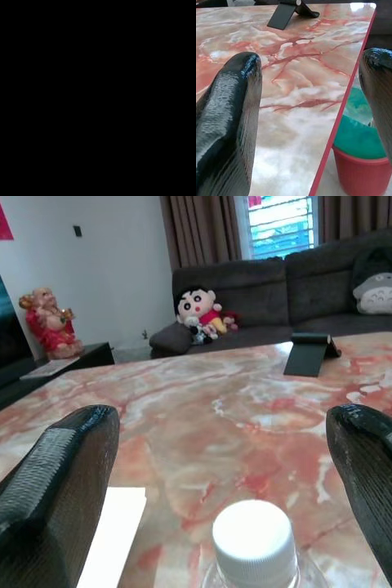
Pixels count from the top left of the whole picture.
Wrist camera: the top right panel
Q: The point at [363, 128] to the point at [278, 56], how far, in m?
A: 0.481 meters.
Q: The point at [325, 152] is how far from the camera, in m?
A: 0.252 meters.
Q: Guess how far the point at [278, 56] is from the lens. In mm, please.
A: 448 millimeters.
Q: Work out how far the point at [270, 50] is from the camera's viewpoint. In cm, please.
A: 47.5 centimeters.
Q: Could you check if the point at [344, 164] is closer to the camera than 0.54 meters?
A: No.
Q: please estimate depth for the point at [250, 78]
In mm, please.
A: 73 millimeters.
